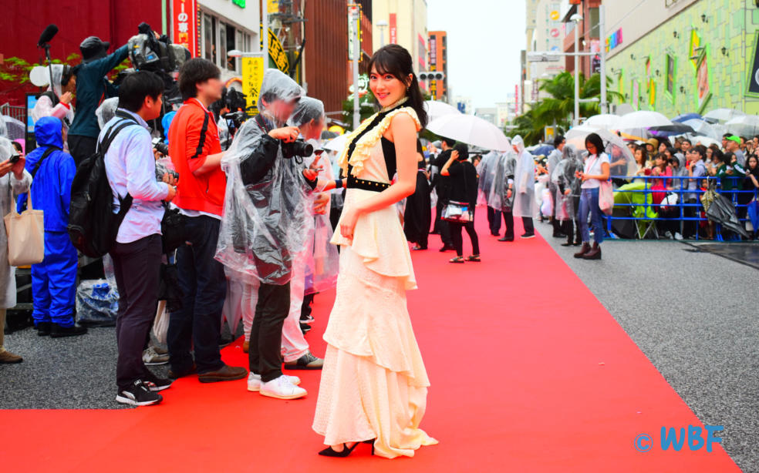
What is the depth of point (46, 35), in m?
7.051
